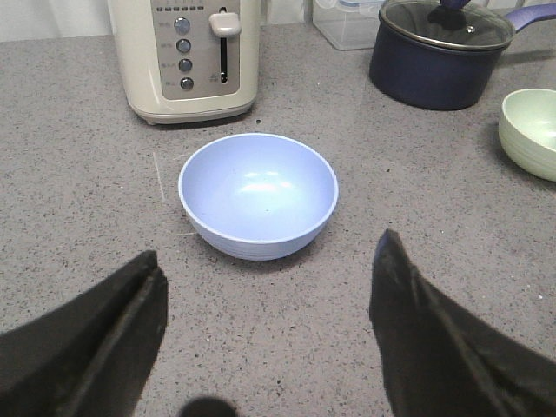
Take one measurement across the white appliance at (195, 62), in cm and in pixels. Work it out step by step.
Actual size ≈ 14.5 cm
Endpoints: (119, 62), (258, 62)
Size in pixels = 258 - 119 = 139 px
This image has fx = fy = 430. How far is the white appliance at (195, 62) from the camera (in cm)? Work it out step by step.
Distance from the camera = focal length * actual size / size in pixels = 430 * 14.5 / 139 = 44.9 cm
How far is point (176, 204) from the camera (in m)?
0.41
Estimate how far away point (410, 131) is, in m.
0.53
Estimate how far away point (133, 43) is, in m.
0.42
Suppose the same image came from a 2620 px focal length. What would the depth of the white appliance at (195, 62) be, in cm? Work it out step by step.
Distance from the camera = focal length * actual size / size in pixels = 2620 * 14.5 / 139 = 273.3 cm
